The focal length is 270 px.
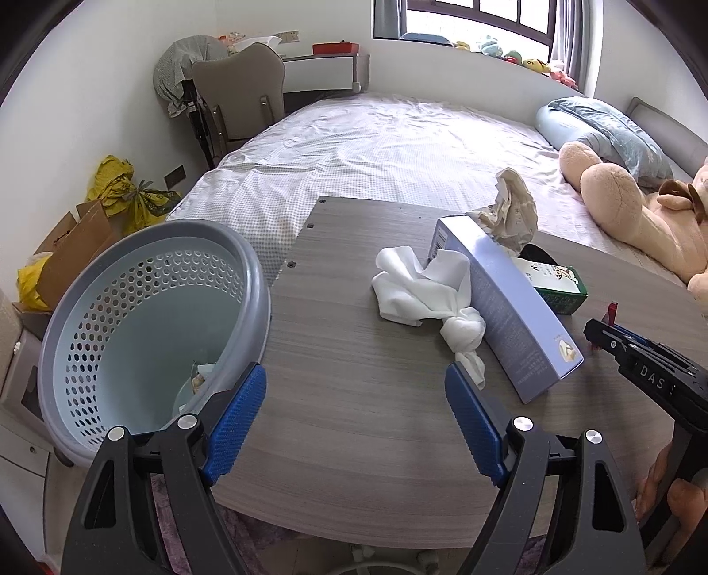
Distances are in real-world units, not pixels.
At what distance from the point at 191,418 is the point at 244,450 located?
8.9 cm

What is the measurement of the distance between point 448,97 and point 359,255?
1644 millimetres

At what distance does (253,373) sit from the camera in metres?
0.104

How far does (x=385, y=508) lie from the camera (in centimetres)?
11.8

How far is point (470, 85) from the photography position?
1127mm

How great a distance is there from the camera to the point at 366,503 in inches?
4.75

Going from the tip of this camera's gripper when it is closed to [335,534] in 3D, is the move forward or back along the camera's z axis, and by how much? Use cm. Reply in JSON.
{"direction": "back", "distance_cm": 2.2}

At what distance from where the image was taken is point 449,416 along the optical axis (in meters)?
0.152

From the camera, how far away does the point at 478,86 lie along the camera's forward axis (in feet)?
3.653

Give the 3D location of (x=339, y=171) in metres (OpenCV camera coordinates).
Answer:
(-0.034, -0.279, 0.537)

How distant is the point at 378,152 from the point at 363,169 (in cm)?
12.0

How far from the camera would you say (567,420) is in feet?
0.459

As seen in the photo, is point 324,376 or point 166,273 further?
point 166,273

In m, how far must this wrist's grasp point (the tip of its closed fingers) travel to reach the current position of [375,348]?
0.055

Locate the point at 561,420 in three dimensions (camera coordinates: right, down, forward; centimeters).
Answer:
(14.9, 8.6, 14.1)

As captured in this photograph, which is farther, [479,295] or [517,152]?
[517,152]

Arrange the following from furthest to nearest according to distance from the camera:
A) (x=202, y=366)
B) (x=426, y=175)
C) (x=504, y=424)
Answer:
(x=426, y=175)
(x=202, y=366)
(x=504, y=424)

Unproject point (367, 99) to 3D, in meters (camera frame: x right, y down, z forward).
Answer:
(0.064, -1.034, 1.112)

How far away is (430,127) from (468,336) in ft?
3.090

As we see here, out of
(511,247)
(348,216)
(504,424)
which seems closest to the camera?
(504,424)

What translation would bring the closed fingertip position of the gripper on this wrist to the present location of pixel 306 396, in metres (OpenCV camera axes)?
(-0.030, 0.025, 0.031)

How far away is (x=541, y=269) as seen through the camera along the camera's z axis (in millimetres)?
194

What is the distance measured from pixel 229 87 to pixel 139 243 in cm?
109.7

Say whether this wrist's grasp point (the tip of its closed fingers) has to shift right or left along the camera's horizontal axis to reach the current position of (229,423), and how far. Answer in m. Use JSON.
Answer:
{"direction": "left", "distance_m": 0.041}

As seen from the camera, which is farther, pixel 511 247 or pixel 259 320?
pixel 511 247

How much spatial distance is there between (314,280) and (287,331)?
0.171 ft

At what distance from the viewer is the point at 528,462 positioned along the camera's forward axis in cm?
5.3
